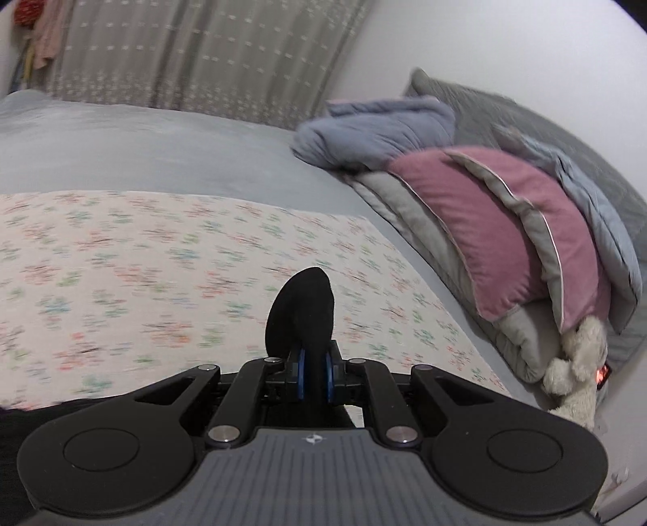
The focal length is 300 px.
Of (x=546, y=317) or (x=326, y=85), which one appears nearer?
(x=546, y=317)

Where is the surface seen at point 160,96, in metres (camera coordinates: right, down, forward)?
(-1.029, -1.231, 1.572)

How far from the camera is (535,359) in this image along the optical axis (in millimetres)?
431

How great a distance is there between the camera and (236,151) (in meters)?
0.805

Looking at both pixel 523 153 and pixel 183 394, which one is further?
pixel 523 153

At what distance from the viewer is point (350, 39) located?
1.803 m

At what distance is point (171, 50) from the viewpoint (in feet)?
4.552

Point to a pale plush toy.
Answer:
(574, 364)

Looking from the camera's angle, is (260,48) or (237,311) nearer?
(237,311)

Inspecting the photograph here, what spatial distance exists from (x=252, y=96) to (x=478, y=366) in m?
2.194

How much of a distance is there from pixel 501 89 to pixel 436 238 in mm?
1153

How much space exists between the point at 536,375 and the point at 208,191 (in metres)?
0.720

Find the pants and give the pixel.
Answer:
(303, 312)

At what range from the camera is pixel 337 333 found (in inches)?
15.03

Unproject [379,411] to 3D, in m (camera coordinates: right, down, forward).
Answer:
(0.016, 0.032, 0.068)

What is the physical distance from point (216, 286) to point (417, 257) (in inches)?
19.34

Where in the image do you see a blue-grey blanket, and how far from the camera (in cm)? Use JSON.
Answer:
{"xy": [376, 134], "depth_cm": 91.6}

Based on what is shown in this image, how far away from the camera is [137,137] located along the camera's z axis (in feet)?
2.126

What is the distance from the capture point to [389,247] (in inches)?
25.91

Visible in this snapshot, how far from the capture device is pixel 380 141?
34.92 inches
